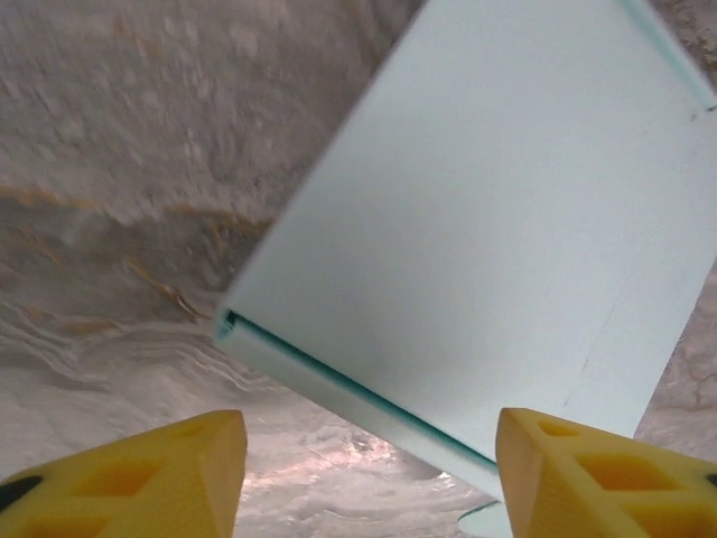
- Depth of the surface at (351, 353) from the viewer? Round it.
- 4 in
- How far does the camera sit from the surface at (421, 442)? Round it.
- 5 in
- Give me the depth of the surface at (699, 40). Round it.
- 8 in
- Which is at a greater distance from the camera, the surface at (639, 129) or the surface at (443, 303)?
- the surface at (639, 129)
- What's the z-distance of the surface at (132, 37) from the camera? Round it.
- 5 in
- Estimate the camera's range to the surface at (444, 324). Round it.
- 5 in
